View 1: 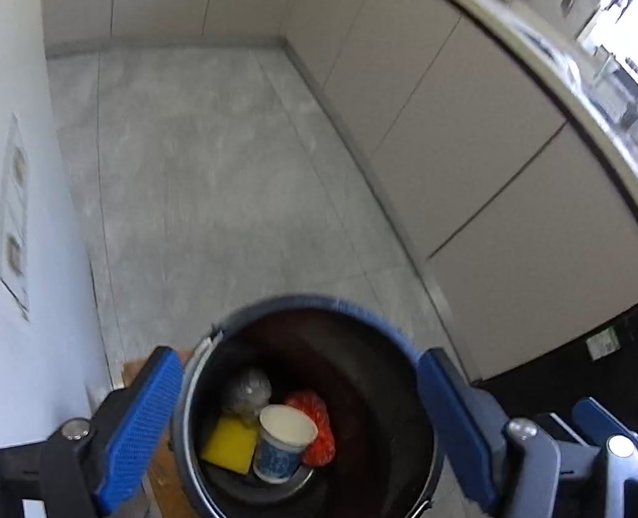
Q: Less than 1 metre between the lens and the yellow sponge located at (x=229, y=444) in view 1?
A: yes
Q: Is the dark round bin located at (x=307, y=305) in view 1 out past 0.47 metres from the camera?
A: no
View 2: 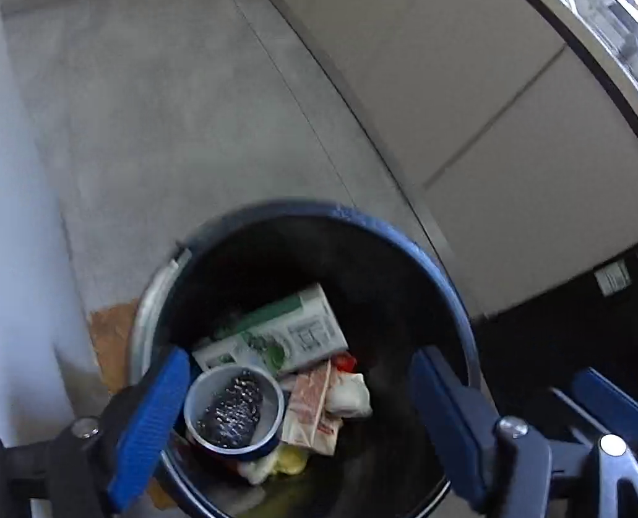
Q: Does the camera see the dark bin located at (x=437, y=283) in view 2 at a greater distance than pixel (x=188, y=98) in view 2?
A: no
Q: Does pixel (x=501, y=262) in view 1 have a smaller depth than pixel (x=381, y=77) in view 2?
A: yes
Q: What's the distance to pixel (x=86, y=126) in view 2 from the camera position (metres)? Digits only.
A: 0.933
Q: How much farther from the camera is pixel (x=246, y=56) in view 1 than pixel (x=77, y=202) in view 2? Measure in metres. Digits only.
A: 0.819
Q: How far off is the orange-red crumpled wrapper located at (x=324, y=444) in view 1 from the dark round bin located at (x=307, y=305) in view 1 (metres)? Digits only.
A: 0.243
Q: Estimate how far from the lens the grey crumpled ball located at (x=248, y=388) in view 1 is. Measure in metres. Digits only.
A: 0.438
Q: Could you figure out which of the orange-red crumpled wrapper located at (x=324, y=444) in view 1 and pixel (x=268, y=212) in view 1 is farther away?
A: pixel (x=268, y=212) in view 1
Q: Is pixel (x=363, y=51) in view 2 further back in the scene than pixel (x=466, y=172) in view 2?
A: yes
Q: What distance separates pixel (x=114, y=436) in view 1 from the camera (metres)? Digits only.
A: 0.069
